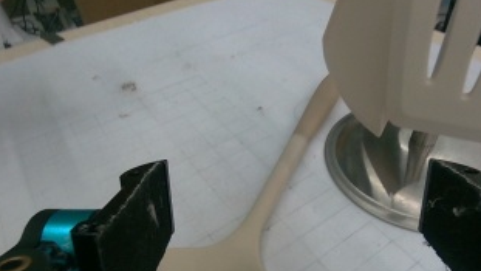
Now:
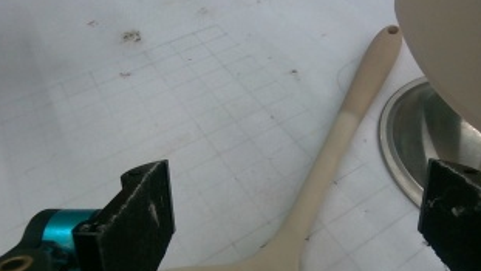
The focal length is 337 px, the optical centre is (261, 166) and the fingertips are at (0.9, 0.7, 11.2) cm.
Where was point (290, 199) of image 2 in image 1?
[254, 201]
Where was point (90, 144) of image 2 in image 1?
[94, 169]
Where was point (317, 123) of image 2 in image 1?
[277, 145]
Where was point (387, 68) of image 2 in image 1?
[332, 103]
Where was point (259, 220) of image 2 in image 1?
[229, 217]
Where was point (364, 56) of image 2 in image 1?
[314, 94]
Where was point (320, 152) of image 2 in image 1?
[277, 163]
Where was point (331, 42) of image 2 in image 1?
[290, 85]
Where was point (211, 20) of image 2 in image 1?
[194, 72]
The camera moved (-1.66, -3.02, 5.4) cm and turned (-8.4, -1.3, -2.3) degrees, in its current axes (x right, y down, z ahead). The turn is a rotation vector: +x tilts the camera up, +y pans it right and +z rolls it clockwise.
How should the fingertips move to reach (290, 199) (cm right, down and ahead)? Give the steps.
Match in image 1: (254, 201)
Lens distortion: small
Corrected for the turn = (254, 201) rotated by (8.4, 1.3, 2.3) degrees = (261, 151)
Shift in y = 151 − 199 = -48 px
Pixels from centre = 151 − 166 = -15 px
Depth = (focal length × move down − pixels from centre × move ahead) / shift = (337 × (-3.02) − (-15) × 5.4) / (-48) = (-1017.74 − (-81)) / (-48) = -936.74 / (-48) = 19.5 cm
Right of the camera = (x − centre x) × depth / focal length = (290 − 261) × 19.5 / 337 = 1.7 cm
Down from the camera = (y − centre y) × depth / focal length = (199 − 166) × 19.5 / 337 = 1.9 cm
From the fingertips = (right, down, depth) − fingertips = (1.7, 1.9, 19.5) − (0.9, 0.7, 11.2) = (0.8, 1.2, 8.3) cm
Would closing now pinch that exact spot? no
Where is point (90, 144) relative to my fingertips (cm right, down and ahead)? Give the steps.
Match in image 1: (94, 169)
Lens distortion: small
Corrected for the turn = (94, 169) rotated by (8.4, 1.3, 2.3) degrees = (103, 113)
Shift in y = 113 − 144 = -31 px
Pixels from centre = 113 − 166 = -53 px
Depth = (focal length × move down − pixels from centre × move ahead) / shift = (337 × (-3.02) − (-53) × 5.4) / (-31) = (-1017.74 − (-286.2)) / (-31) = -731.54 / (-31) = 23.6 cm
Right of the camera = (x − centre x) × depth / focal length = (90 − 261) × 23.6 / 337 = -12.0 cm
Down from the camera = (y − centre y) × depth / focal length = (144 − 166) × 23.6 / 337 = -1.5 cm
From the fingertips = (right, down, depth) − fingertips = (-12.0, -1.5, 23.6) − (0.9, 0.7, 11.2) = (-12.9, -2.2, 12.4) cm
Would closing now pinch that exact spot? no
